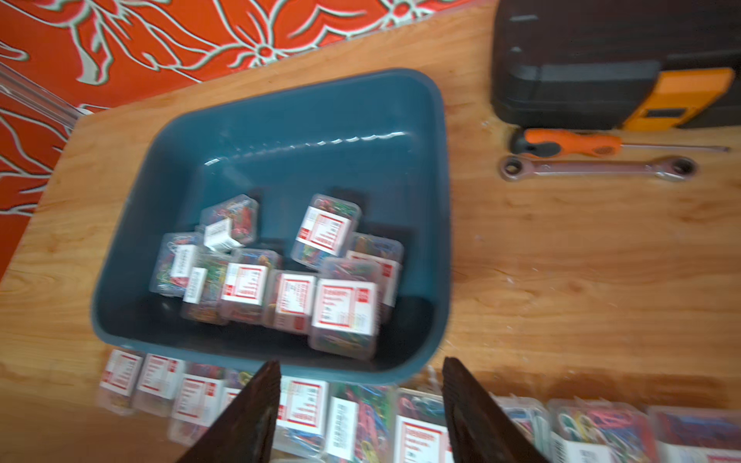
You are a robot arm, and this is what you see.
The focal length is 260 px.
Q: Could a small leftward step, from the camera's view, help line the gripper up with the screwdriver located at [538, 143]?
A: no
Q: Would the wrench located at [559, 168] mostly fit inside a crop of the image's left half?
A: no
